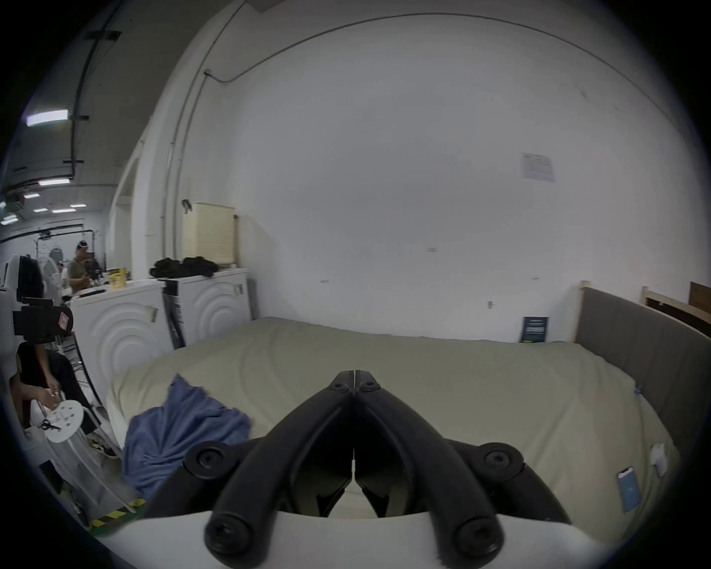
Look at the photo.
whether the spot at (499,324) is farther from the viewer than the spot at (271,214)
Write 1 for yes and 0 for no.
0
Between the spot at (480,161) and the spot at (271,214), what's the distance in cm? Leave out the unit.
135.0
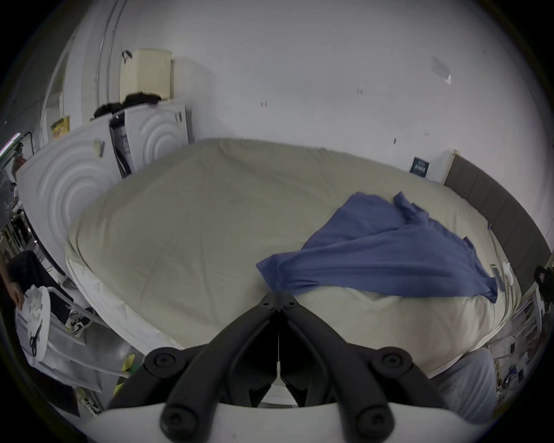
whether the spot at (355,339) is farther from the viewer than the spot at (327,355)
Write 1 for yes and 0 for no.
1
Between the spot at (327,355) and the spot at (234,336), what's the distance in cm? Leave out the unit.
3.9
